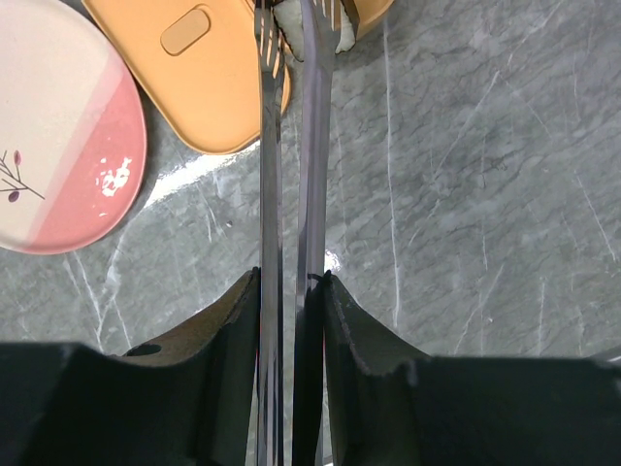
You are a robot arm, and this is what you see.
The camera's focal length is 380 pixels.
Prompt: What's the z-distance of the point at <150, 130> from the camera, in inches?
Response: around 12.3 inches

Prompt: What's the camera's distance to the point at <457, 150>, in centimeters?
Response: around 30.3 centimeters

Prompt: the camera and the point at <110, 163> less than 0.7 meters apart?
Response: yes

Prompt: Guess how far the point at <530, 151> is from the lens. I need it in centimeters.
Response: around 30.0 centimeters

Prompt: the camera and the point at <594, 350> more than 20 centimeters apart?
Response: yes

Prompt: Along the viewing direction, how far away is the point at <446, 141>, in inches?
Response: around 11.9 inches

